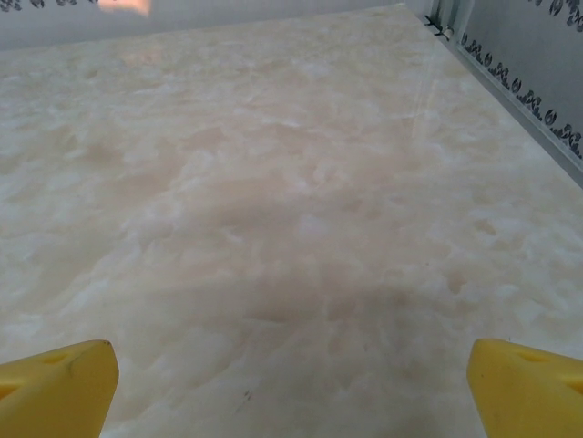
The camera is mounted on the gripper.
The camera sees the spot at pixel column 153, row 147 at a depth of 28.6 cm.
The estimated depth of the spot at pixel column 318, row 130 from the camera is 29.2 cm.
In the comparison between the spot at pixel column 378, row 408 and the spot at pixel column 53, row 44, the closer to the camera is the spot at pixel column 378, row 408.
